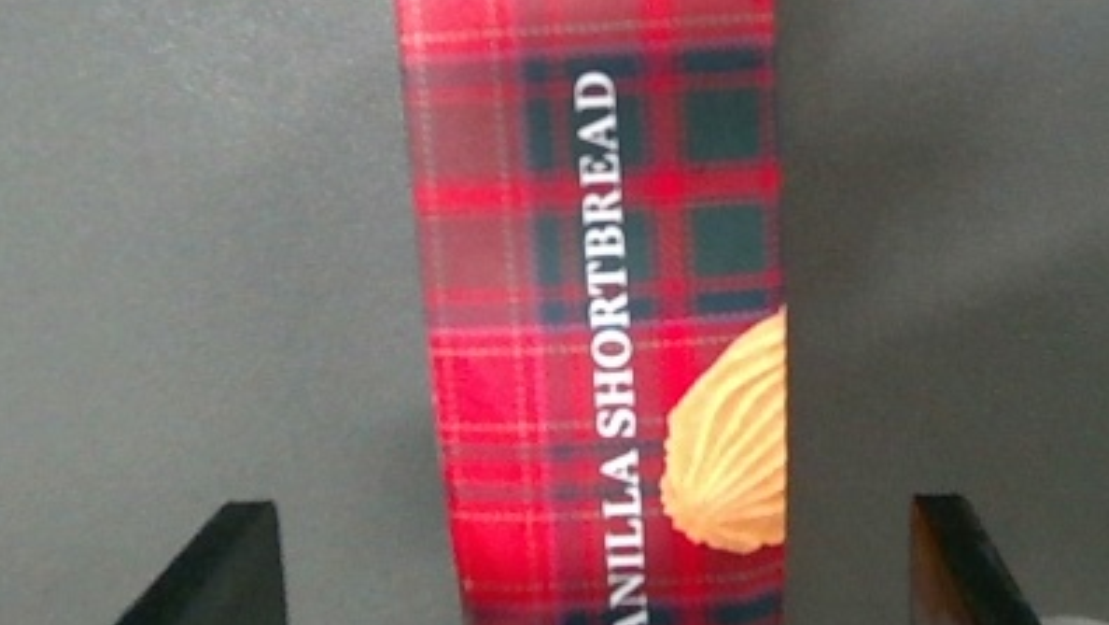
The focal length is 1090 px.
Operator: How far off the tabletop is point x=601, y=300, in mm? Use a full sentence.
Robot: Measured up from the tabletop, point x=601, y=300 is at 93 mm.
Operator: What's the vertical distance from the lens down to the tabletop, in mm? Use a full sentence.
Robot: The lens's height over the tabletop is 214 mm.
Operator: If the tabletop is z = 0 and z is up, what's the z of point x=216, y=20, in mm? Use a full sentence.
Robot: Measured up from the tabletop, point x=216, y=20 is at 0 mm.
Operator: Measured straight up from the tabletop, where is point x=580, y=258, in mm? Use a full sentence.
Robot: Relative to the tabletop, the height of point x=580, y=258 is 93 mm.
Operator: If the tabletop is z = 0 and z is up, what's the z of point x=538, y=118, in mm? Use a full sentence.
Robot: Measured up from the tabletop, point x=538, y=118 is at 93 mm.
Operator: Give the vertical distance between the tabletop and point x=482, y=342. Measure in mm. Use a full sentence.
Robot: Relative to the tabletop, the height of point x=482, y=342 is 94 mm.
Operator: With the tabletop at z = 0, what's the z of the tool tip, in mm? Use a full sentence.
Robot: The fingertips are 59 mm off the tabletop.
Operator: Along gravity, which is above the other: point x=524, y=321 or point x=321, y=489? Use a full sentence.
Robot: Of point x=524, y=321 and point x=321, y=489, point x=524, y=321 is higher.
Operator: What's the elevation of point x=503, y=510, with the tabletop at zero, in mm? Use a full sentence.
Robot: Point x=503, y=510 is 95 mm above the tabletop.
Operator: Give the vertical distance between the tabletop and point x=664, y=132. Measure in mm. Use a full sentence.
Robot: Relative to the tabletop, the height of point x=664, y=132 is 92 mm.
